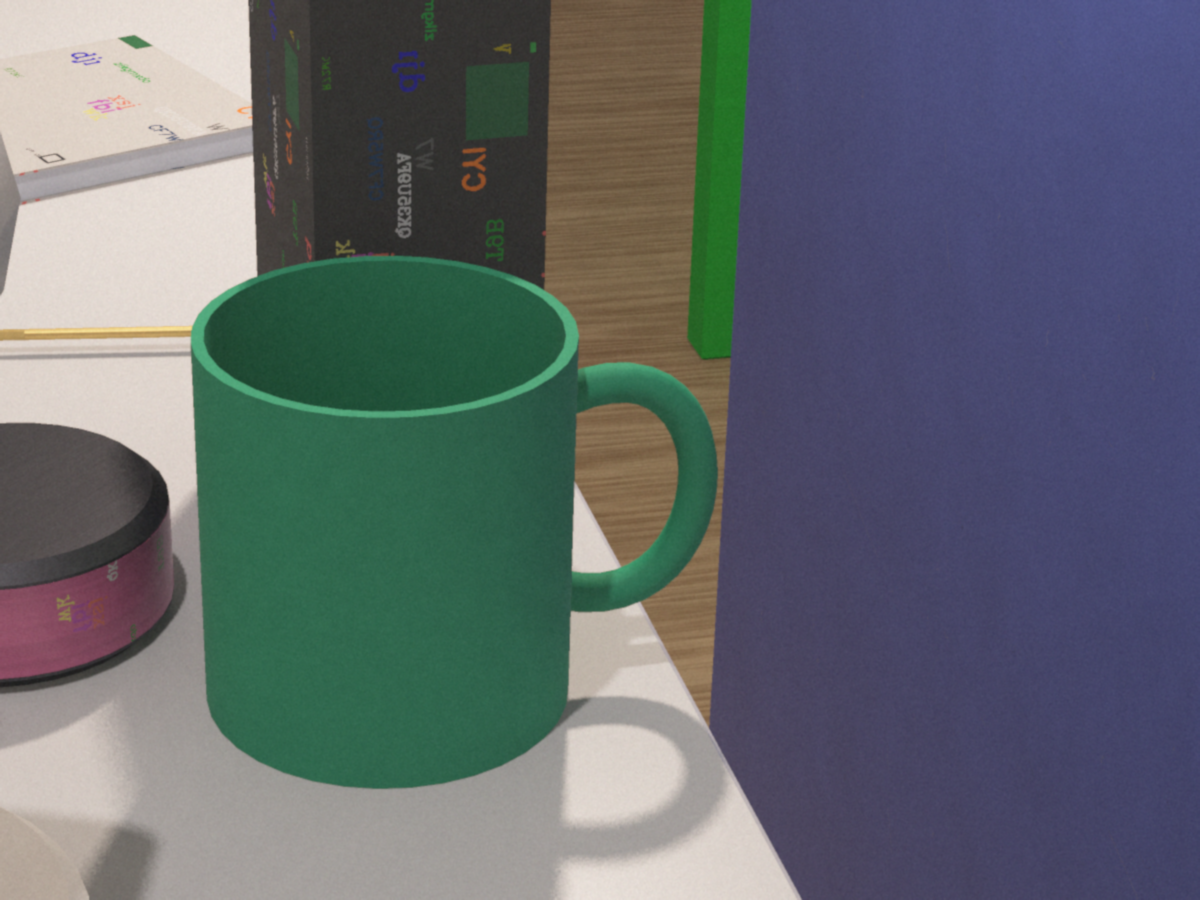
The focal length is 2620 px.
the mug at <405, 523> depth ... 584 mm
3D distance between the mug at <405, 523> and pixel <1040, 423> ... 574 mm
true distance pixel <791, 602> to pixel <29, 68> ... 597 mm
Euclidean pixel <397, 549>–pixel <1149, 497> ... 500 mm
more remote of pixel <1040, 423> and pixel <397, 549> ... pixel <1040, 423>
